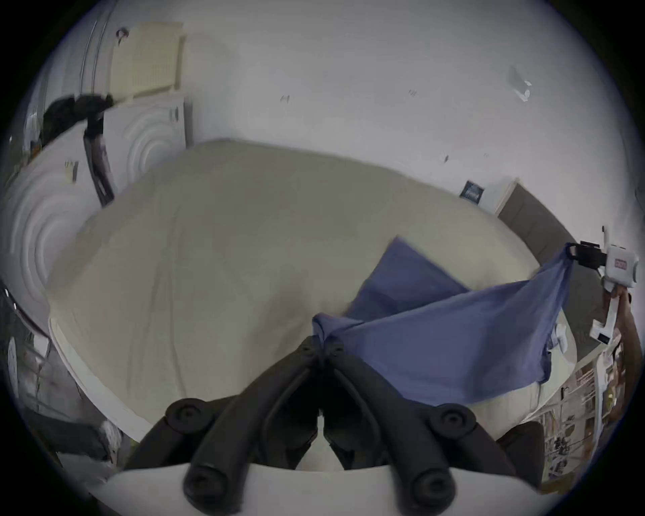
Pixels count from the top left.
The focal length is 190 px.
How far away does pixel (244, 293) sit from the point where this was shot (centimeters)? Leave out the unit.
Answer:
29.1
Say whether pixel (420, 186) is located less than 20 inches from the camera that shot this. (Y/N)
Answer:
N.
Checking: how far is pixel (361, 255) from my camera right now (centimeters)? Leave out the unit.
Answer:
40.0
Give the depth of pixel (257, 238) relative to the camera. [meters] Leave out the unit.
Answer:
0.375
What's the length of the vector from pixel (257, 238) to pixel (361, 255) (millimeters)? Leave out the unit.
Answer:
221
